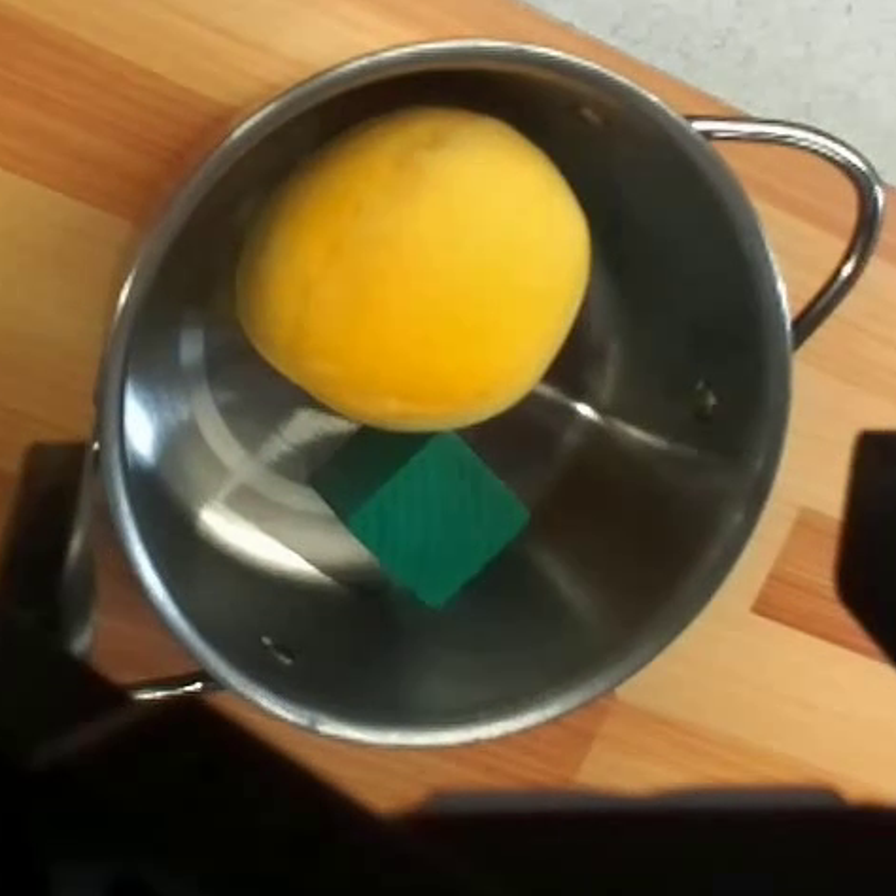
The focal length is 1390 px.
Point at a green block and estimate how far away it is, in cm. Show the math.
Position in the image: (441, 522)
Endpoints: (355, 437), (483, 570)
Span in pixels = √((483 - 355)² + (570 - 437)²) = 185 px
Physical span ≈ 3.9 cm
Depth = focal length · physical span / span in pixels = 1390 · 3.9 / 185 = 29.3 cm
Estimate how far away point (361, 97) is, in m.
0.27
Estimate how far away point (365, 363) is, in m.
0.27
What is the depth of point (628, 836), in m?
0.09
